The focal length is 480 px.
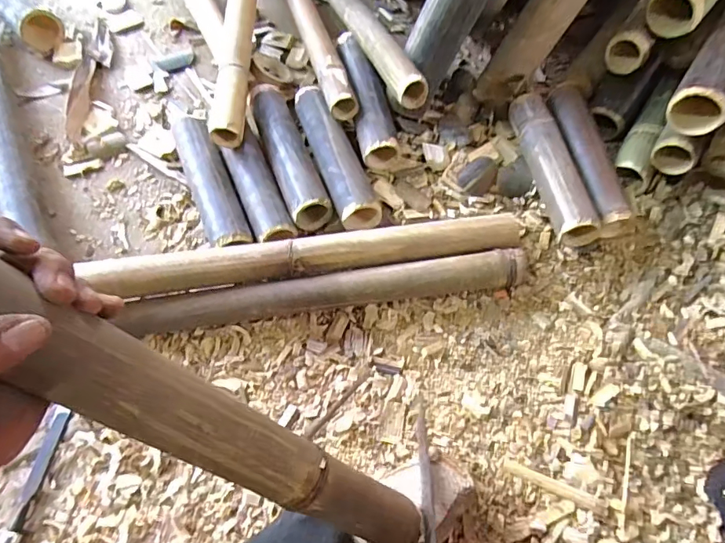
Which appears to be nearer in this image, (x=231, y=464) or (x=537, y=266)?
(x=231, y=464)

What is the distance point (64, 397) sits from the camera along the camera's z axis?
27.5cm

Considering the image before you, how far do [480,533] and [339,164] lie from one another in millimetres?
496

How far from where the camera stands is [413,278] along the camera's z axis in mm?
599

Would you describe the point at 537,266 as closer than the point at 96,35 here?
Yes

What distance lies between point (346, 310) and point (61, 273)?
39.9 cm

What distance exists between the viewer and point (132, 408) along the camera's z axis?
0.970 ft

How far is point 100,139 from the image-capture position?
76.7cm

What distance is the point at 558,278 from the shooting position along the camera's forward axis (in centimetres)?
65.7

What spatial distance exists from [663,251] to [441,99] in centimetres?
42.0

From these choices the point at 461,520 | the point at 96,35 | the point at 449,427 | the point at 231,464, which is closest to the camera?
the point at 231,464

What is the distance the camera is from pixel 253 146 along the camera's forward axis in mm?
724

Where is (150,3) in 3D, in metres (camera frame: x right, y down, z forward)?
(-0.407, -0.516, 0.935)

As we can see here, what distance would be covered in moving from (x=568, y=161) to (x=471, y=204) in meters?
0.144

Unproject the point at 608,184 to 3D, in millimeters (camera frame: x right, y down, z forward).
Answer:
(346, -122, 660)

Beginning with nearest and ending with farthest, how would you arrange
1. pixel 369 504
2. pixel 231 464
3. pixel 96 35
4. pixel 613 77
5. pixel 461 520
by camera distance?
pixel 231 464, pixel 369 504, pixel 461 520, pixel 613 77, pixel 96 35

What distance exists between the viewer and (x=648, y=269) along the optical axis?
2.161 feet

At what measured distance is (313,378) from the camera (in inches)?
23.85

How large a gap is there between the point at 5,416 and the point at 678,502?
650mm

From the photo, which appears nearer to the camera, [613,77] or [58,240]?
[58,240]

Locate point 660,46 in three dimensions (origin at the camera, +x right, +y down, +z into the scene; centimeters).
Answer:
(45.0, -34.0, 70.9)

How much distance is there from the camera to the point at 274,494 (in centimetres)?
36.0

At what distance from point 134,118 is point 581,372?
78.5 cm
